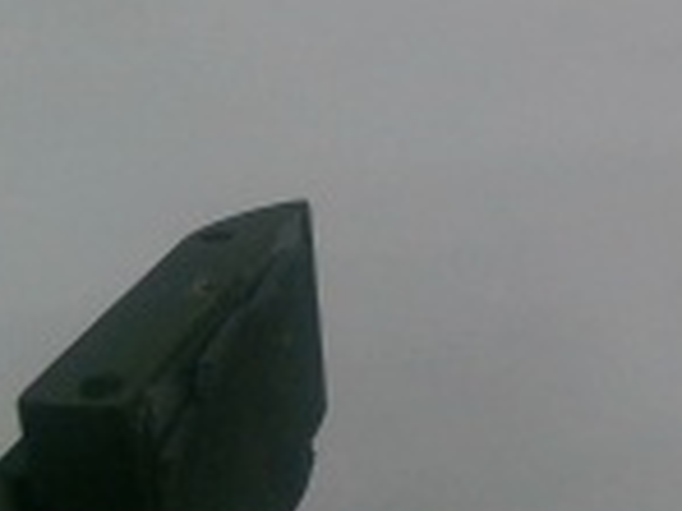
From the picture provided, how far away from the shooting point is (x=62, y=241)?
192mm

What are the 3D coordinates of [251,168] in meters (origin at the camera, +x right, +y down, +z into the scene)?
(-0.016, -0.017, 0.200)

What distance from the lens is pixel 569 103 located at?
0.21m

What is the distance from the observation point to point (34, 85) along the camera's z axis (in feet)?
0.71

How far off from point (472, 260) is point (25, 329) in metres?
0.07

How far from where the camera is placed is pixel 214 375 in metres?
0.07

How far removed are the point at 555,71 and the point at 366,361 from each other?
0.267ft

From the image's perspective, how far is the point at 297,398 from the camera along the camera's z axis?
91 mm

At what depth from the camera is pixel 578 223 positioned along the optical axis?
187 millimetres

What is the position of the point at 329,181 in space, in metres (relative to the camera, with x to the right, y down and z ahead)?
(-0.001, -0.014, 0.197)

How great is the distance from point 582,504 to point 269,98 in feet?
0.34

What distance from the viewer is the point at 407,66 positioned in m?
0.21

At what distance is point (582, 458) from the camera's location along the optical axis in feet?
0.52

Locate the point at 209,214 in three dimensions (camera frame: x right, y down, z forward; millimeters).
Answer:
(-23, -8, 194)

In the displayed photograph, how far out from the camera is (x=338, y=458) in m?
0.16
